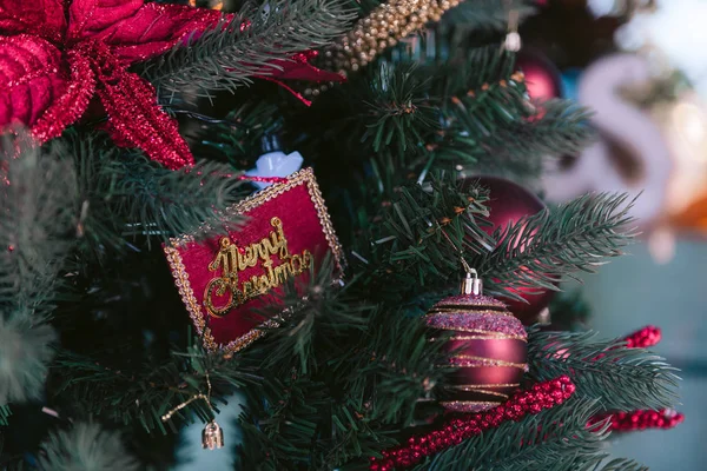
A straight line from the gold bell ornament at x=211, y=428 to the purple glitter bauble at x=480, y=351 would be 14.5 cm long.
In reality, the gold bell ornament at x=211, y=428 is 3.0 cm wide.
A ruler laid along the blurred red bauble at x=504, y=214 would read about 9.0 cm.
The longest visible dimension of the red velvet plaque ornament at x=253, y=260 is 10.0 cm.
The gold bell ornament at x=211, y=428 lies at roughly 50.7 cm from the camera.
